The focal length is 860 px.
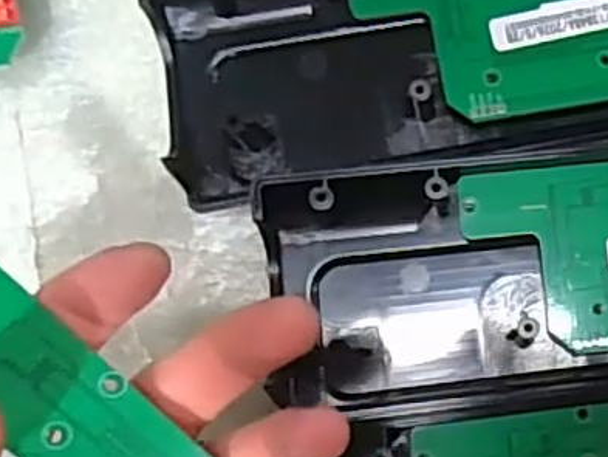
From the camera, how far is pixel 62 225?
11.09 inches

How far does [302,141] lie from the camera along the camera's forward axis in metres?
0.268

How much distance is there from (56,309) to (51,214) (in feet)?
0.289

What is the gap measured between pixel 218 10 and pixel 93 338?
11.4 centimetres

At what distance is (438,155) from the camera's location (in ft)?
0.833

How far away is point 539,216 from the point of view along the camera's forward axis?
0.793 ft

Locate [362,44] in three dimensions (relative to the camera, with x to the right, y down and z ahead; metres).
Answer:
(0.019, -0.055, 0.270)

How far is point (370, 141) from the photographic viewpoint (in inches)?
10.37

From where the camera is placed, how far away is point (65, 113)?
28.7 cm

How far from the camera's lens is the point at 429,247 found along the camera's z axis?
0.254 meters

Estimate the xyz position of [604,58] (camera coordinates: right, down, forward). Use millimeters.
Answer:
(87, -51, 245)

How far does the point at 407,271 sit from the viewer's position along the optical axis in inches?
9.98

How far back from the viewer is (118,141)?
28.3cm

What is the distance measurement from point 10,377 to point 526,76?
150 mm

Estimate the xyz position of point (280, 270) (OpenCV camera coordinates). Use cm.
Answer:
(-0.4, 1.2, 25.9)
